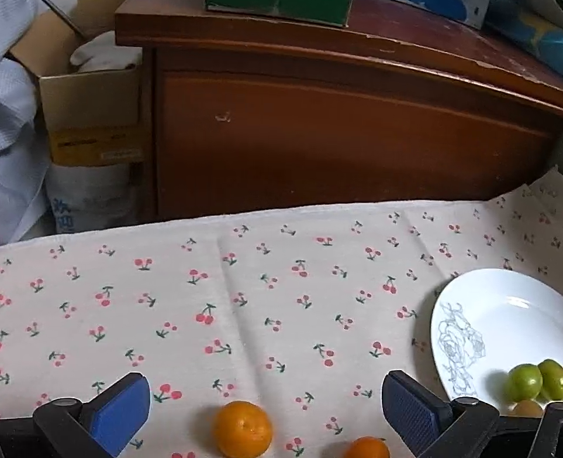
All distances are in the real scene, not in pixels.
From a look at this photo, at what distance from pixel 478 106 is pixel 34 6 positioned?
1.924ft

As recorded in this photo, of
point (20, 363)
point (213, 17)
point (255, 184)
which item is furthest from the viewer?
point (255, 184)

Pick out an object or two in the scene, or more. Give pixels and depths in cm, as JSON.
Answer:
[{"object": "cherry-print cloth", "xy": [179, 303], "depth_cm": 30.8}, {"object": "white plate", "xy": [500, 314], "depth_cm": 35.2}, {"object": "brown wooden cabinet", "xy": [348, 127], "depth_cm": 41.0}, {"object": "cardboard box", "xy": [91, 103], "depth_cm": 47.8}]

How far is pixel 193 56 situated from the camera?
0.34 metres

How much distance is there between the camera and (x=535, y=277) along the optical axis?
408 millimetres

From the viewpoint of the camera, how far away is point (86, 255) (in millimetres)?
322

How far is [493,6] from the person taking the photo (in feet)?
1.88

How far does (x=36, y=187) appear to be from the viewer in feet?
1.74

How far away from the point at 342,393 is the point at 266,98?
10.00 inches

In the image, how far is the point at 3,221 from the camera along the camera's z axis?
484 mm

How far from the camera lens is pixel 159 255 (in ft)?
1.10

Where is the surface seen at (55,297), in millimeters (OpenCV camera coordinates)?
(-167, 48, 289)

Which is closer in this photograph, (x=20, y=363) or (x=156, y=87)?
(x=20, y=363)

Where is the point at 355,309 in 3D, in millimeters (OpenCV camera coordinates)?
(58, 62, 332)

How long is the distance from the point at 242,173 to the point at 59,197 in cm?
30.1

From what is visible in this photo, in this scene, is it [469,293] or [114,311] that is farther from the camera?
[469,293]

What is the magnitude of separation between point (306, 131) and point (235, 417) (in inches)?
10.73

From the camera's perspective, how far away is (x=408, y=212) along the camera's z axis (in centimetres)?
43.3
